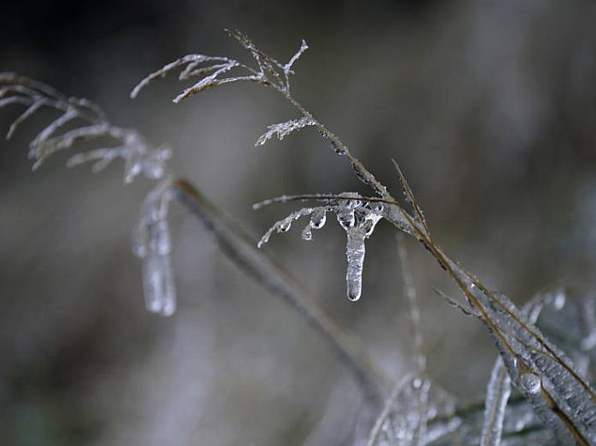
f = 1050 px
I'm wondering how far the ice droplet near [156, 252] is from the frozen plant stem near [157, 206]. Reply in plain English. 1.4 cm
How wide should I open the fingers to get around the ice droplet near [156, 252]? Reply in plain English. Maybe 0.7 cm.
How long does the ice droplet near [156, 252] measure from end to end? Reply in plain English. 2.5 cm.
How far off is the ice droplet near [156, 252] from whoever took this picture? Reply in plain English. 20.9 cm.
